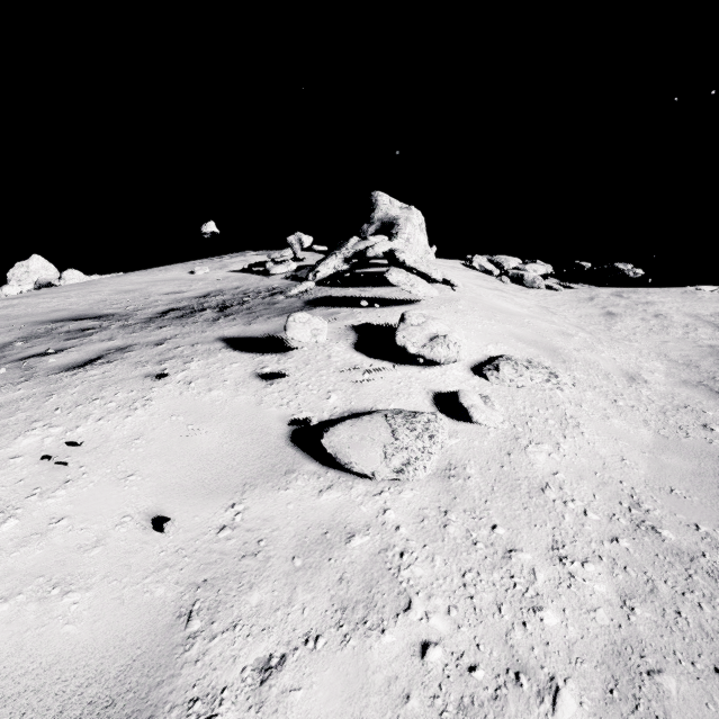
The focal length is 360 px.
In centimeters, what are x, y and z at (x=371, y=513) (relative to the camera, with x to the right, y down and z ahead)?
(8, 103, 242)

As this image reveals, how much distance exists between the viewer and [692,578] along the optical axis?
2.06 metres

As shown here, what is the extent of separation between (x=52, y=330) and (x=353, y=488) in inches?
240

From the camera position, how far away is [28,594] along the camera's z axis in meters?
1.76

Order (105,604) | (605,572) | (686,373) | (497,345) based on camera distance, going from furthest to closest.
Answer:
(686,373) → (497,345) → (605,572) → (105,604)

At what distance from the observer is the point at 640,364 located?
19.7 feet

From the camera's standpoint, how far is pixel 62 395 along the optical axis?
3410mm

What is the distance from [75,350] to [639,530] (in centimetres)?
629

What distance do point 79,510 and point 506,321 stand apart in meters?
5.97

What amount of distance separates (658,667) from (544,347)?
4.34 meters

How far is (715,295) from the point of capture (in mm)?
12094

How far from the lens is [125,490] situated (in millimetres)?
2466

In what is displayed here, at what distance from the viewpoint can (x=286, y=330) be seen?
3.84 m

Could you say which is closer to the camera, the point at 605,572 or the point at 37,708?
the point at 37,708

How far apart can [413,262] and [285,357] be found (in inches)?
159

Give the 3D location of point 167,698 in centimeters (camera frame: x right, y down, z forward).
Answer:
(-76, 133, 142)

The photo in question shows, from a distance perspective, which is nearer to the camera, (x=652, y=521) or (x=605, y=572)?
(x=605, y=572)

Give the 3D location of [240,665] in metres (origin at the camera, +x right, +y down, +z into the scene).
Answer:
(-0.51, 1.31, 1.54)

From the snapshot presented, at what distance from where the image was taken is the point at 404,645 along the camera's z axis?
166 centimetres

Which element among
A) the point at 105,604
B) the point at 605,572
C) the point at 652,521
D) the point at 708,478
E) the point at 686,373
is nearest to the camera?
the point at 105,604

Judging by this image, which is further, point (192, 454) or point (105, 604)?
point (192, 454)

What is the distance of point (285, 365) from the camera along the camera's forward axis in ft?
13.4

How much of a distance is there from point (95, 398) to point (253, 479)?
1.86 metres
